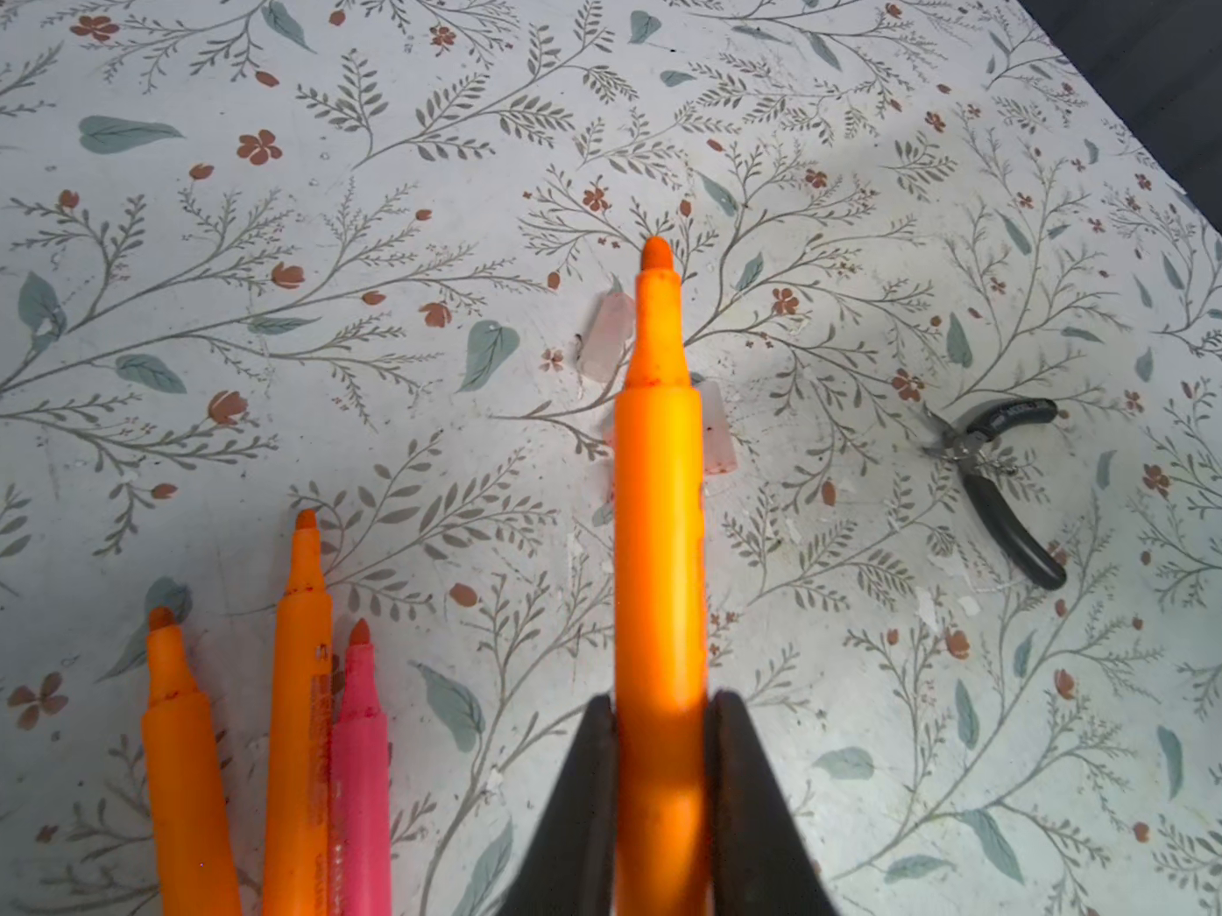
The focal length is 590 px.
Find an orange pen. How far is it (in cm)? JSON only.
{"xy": [657, 406], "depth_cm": 8.9}
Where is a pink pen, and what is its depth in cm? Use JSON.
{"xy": [359, 771], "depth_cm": 16.4}
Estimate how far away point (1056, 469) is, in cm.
30.8
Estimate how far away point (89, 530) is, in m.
0.177
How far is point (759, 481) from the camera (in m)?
0.253
